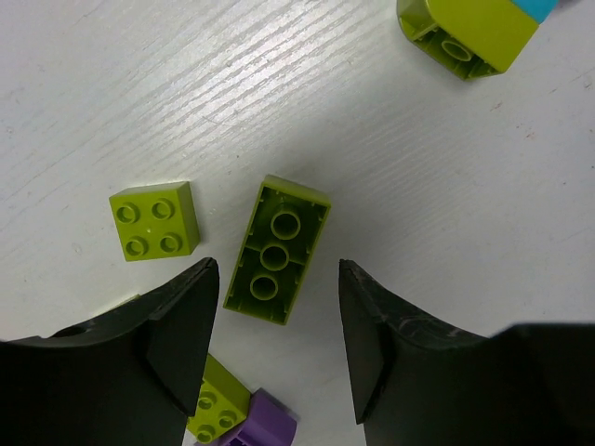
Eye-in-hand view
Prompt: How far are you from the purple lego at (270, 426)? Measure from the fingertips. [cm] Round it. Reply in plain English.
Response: The Euclidean distance from the gripper fingertips to the purple lego at (270, 426) is 11 centimetres.

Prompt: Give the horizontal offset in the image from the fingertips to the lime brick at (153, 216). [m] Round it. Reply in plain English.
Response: To line the gripper up with the lime brick at (153, 216), it needs to move 0.06 metres to the left.

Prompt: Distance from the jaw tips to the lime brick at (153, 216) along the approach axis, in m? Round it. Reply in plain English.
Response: The lime brick at (153, 216) lies ahead of the gripper tips, along the gripper axis, by 0.02 metres.

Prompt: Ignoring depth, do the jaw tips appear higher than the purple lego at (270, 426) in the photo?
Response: Yes.

